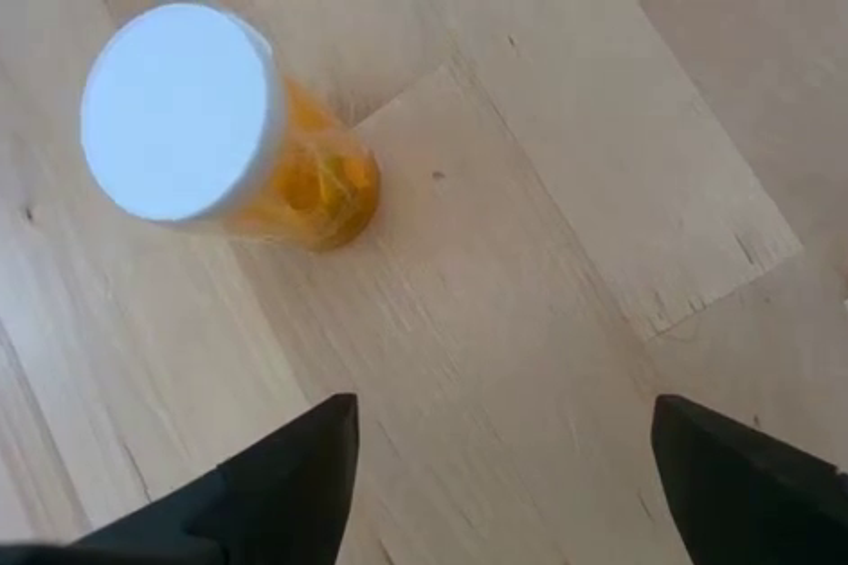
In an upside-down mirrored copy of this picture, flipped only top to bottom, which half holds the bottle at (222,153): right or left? left
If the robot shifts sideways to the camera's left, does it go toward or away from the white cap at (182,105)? toward
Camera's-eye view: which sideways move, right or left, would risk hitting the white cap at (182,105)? left
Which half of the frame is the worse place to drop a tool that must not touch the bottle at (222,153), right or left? left
